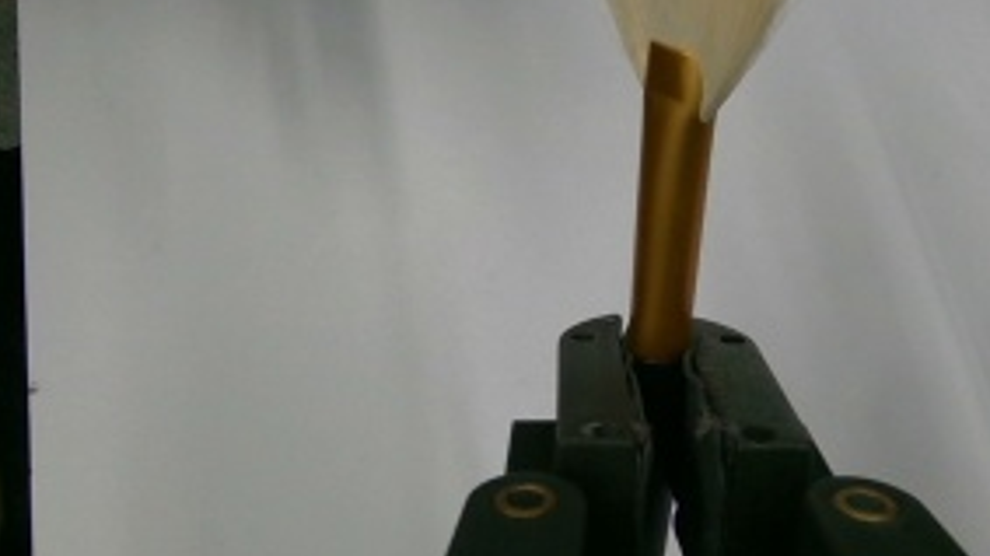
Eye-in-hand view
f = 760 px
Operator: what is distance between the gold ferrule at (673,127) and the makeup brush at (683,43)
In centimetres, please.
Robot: 0.9
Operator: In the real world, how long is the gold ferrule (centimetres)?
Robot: 3.9
